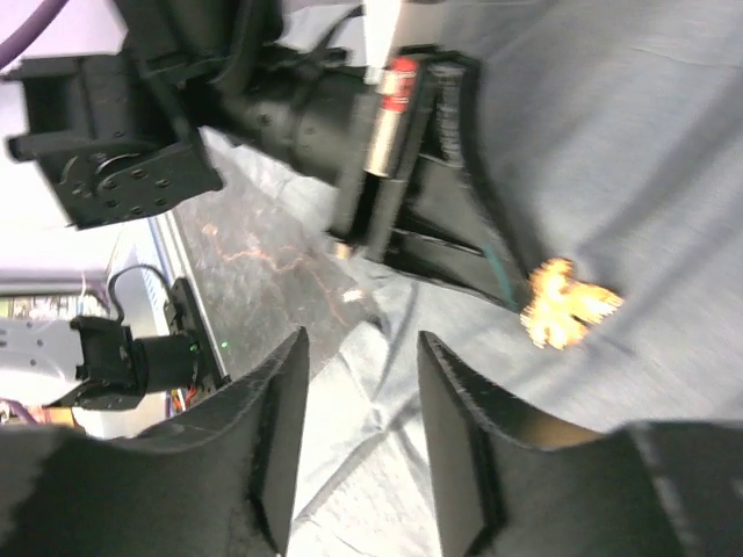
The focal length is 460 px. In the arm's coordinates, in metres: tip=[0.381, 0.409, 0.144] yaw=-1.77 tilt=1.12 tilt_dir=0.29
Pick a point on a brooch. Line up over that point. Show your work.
Brooch: pixel (565, 304)
Spot straight below the gripper: (529, 326)
Gap right in the picture ≈ 0.021 m
Gap up in the picture ≈ 0.011 m
Picture right, in the arm's axes = (cos(yaw), sin(yaw)) = (cos(-1.77), sin(-1.77)) = (-0.198, -0.980)
Picture up, in the arm's axes = (-sin(yaw), cos(yaw)) = (0.980, -0.198)
Move = gap right × picture right + gap up × picture up = 0.021 × (-0.198, -0.980) + 0.011 × (0.980, -0.198) = (0.007, -0.023) m
New position = tip + move = (0.381, 0.409) + (0.007, -0.023) = (0.388, 0.386) m
Length of the move = √(0.007² + (-0.023)²) = 0.024 m
Already lined up (within 0.02 m)? 0.024 ≥ 0.02, so no
